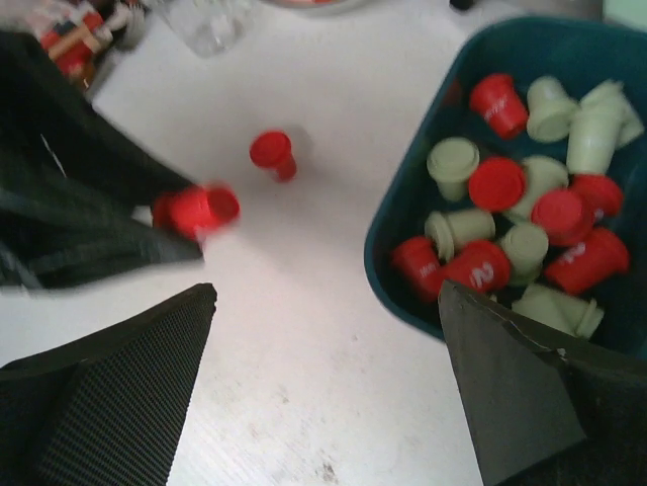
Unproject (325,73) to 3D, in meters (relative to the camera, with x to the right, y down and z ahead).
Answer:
(-0.002, -0.166, 0.382)

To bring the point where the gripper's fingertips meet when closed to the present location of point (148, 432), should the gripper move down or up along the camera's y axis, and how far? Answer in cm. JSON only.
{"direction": "down", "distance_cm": 2.7}

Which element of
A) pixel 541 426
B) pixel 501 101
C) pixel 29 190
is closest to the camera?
pixel 541 426

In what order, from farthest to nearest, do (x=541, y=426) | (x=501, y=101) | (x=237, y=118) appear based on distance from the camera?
(x=237, y=118) > (x=501, y=101) > (x=541, y=426)

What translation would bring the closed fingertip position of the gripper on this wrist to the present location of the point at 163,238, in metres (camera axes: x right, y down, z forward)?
(-0.071, -0.021, 0.037)

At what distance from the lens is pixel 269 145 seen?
319 mm

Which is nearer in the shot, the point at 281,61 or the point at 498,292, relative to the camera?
the point at 498,292

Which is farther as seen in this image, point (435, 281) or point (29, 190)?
point (435, 281)

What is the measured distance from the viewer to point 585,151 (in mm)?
265

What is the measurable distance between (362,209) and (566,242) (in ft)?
0.482

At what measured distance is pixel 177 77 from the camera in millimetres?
429

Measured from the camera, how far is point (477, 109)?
31.9 cm

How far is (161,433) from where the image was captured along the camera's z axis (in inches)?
4.04

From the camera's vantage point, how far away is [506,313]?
0.354 ft

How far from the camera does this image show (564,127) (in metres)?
0.289

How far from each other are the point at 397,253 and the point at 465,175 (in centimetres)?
7.1

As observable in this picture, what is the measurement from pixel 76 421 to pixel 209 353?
0.258 meters

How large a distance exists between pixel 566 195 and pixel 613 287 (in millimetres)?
72

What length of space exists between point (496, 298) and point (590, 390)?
221mm

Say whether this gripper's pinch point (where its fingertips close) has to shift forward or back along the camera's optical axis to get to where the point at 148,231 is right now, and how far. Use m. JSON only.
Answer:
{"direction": "forward", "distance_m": 0.032}

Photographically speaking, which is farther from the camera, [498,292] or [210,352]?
[210,352]

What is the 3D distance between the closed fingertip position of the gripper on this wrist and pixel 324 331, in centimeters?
15.8

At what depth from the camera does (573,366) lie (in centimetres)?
7.2

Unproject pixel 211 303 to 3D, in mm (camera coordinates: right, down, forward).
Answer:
(-43, 22, 150)

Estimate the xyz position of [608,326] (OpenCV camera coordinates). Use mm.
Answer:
(171, 49, 239)

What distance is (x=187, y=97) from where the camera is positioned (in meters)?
0.415

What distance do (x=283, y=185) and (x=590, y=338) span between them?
0.255 meters
